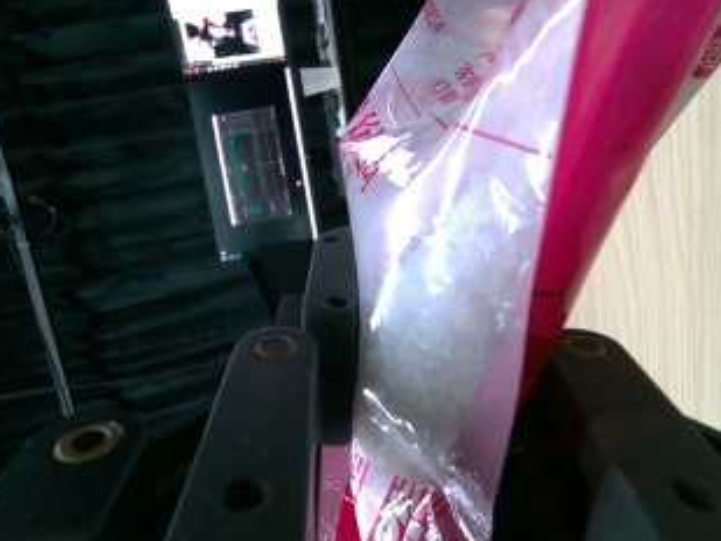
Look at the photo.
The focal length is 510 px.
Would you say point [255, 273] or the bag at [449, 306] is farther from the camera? Point [255, 273], I'd say.
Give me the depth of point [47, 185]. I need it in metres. I'd estimate 2.172 m.
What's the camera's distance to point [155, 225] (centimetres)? 221.4 cm.
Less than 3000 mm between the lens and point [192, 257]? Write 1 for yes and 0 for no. 1
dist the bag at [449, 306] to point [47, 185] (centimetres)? Around 252.0 cm, point to point.
